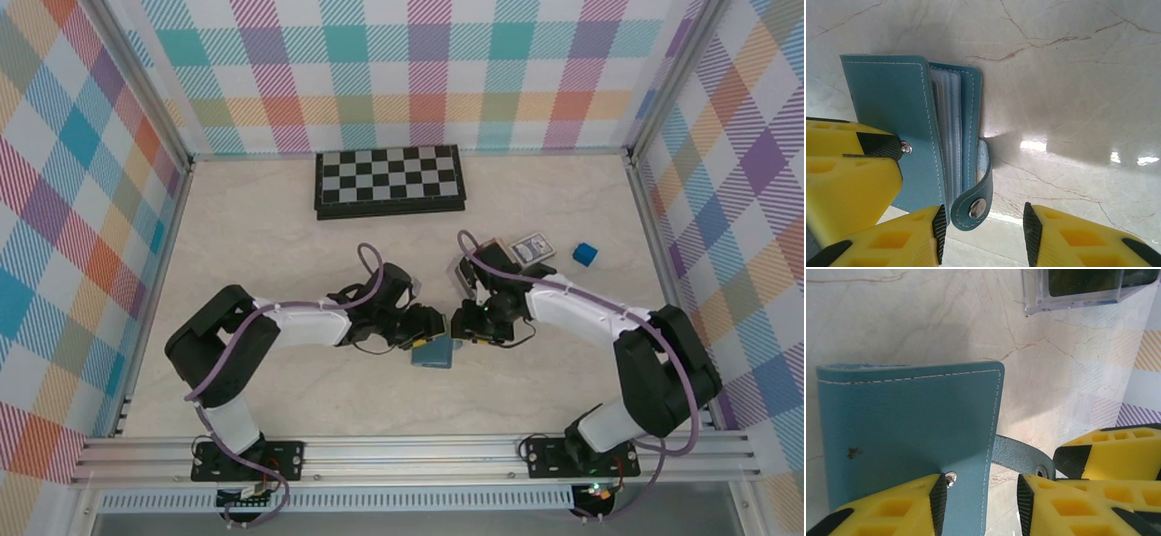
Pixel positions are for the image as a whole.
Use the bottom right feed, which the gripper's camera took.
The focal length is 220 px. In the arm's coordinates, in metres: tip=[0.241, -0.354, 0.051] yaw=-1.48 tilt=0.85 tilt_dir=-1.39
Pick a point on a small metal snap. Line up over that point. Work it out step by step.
Small metal snap: at (951, 478)
Going straight down, the gripper lands at: (959, 471)
Offset right in the image ≈ -0.005 m
Offset up in the image ≈ 0.000 m
Image right, in the arm's axes = (cos(yaw), sin(yaw)) = (cos(-1.48), sin(-1.48)) = (0.091, -0.996)
Image up, in the arm's axes = (-sin(yaw), cos(yaw)) = (0.996, 0.091)
Move = offset right × image right + offset up × image up = -0.005 × (0.091, -0.996) + 0.000 × (0.996, 0.091) = (0.000, 0.005) m
Target = tip + move = (0.241, -0.354) + (0.000, 0.005) = (0.241, -0.349) m
Length of the move = √(0.000² + 0.005²) = 0.005 m
Lined up before the move (within 0.02 m)? 0.005 < 0.02, so yes
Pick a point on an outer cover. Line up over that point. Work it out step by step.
Outer cover: at (906, 419)
Going straight down, the gripper lands at: (959, 471)
Offset right in the image ≈ -0.022 m
Offset up in the image ≈ 0.035 m
Image right, in the arm's axes = (cos(yaw), sin(yaw)) = (cos(-1.48), sin(-1.48)) = (0.091, -0.996)
Image up, in the arm's axes = (-sin(yaw), cos(yaw)) = (0.996, 0.091)
Move = offset right × image right + offset up × image up = -0.022 × (0.091, -0.996) + 0.035 × (0.996, 0.091) = (0.033, 0.025) m
Target = tip + move = (0.241, -0.354) + (0.033, 0.025) = (0.274, -0.329) m
Length of the move = √(0.033² + 0.025²) = 0.041 m
Lined up before the move (within 0.02 m)? 0.041 ≥ 0.02, so no
